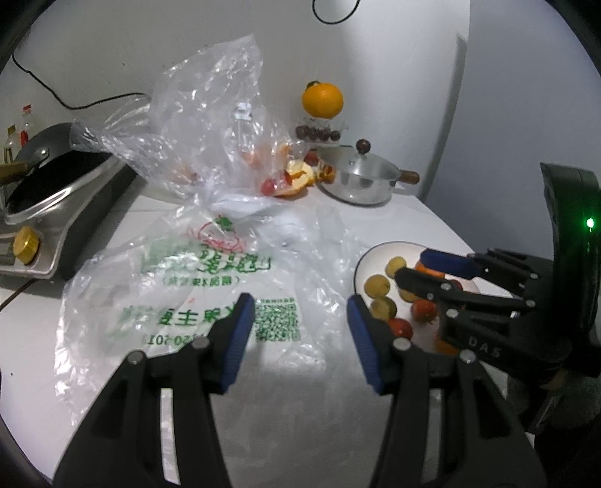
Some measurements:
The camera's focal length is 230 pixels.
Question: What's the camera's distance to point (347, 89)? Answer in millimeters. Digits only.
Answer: 536

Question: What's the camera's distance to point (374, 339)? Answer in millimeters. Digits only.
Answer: 79

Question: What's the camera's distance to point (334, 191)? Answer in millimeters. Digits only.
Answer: 393

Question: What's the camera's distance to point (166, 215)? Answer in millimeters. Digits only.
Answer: 232

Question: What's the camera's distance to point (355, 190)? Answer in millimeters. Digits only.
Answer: 373

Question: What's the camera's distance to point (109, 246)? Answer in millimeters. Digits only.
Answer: 240

